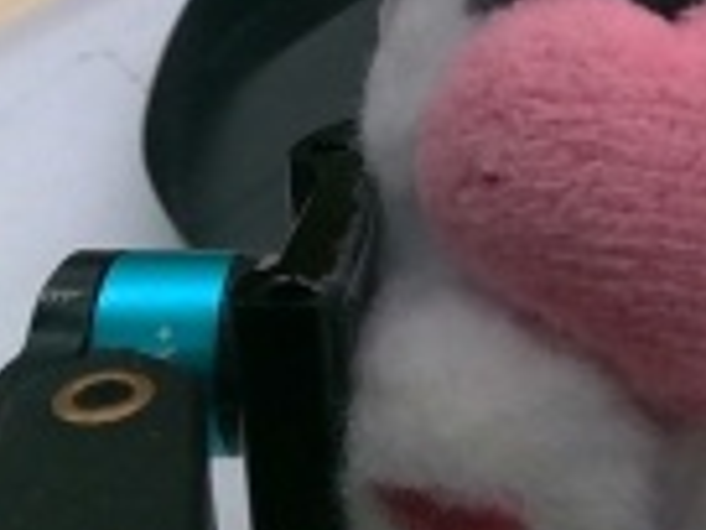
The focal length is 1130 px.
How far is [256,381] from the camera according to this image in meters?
0.080

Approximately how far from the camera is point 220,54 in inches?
13.38

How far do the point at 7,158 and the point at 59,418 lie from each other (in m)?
0.282

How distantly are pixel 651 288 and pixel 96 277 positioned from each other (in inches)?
1.83

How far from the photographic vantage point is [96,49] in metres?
0.358

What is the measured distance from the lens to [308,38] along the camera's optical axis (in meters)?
0.350

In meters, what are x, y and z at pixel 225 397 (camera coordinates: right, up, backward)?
(-0.009, -0.009, -0.083)

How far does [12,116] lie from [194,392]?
292 millimetres

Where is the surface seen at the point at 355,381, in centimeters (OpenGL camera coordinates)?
(0.0, -0.8, -7.7)

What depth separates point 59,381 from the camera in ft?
0.253

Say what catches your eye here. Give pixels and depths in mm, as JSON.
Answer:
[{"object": "plush toy", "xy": [661, 174], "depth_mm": 58}]

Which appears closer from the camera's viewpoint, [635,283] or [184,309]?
[635,283]

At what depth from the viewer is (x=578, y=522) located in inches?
2.68

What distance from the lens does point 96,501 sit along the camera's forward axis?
65mm

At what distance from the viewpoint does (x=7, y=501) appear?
66 mm
